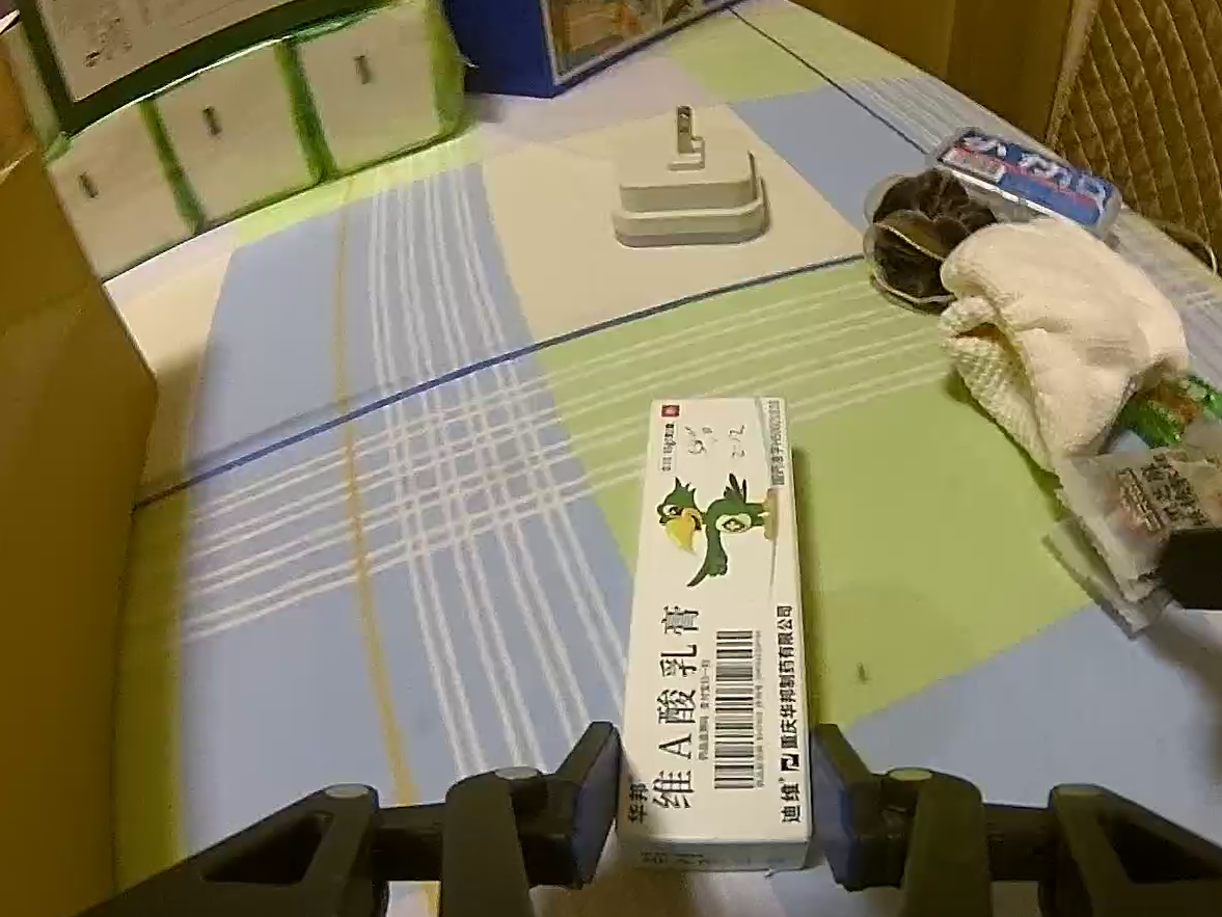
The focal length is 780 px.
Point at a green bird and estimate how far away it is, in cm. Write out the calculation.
Position in the image: (738, 520)
Edges: (673, 539), (752, 502)
Apparent size = √((752 − 673)² + (539 − 502)²) = 87 px
Real size ≈ 2.0 cm
Distance from the camera = focal length × real size ÷ apparent size = 780 × 2.0 ÷ 87 = 17.9 cm
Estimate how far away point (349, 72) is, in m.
0.33
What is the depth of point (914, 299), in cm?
27.9
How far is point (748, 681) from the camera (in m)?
0.15
